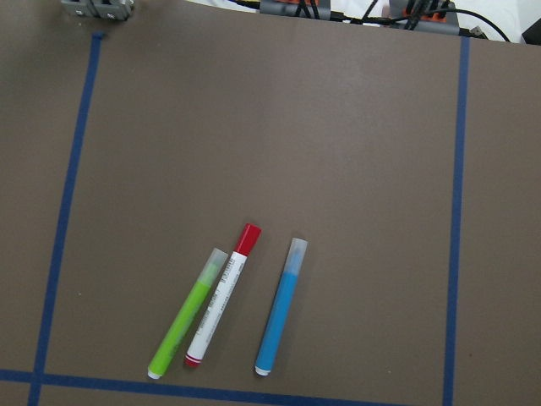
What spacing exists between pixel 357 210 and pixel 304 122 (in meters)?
0.108

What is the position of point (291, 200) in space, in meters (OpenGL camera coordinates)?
(0.021, 0.001, -0.403)

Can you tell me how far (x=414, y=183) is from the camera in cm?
41.1

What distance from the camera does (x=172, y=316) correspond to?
0.382 meters

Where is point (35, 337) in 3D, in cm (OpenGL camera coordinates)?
(-22.6, -13.0, -37.3)

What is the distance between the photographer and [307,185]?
1.333 ft

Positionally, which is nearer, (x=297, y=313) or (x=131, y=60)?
(x=297, y=313)

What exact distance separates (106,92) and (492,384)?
493mm

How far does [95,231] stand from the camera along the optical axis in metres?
0.390

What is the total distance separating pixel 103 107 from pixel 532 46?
0.480 m

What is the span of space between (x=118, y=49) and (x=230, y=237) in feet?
0.773

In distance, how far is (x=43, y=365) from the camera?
1.214 feet

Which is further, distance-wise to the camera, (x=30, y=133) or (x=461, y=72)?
(x=461, y=72)

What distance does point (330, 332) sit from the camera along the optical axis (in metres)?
0.385

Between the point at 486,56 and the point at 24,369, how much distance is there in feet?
1.899

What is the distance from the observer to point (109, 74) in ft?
1.362

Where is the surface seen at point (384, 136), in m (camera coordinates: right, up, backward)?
(0.121, 0.070, -0.417)

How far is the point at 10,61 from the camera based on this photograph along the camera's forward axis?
413 millimetres

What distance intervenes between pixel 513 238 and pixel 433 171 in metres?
0.108

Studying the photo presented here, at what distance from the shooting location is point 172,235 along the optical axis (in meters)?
0.393

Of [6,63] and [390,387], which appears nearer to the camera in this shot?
[390,387]
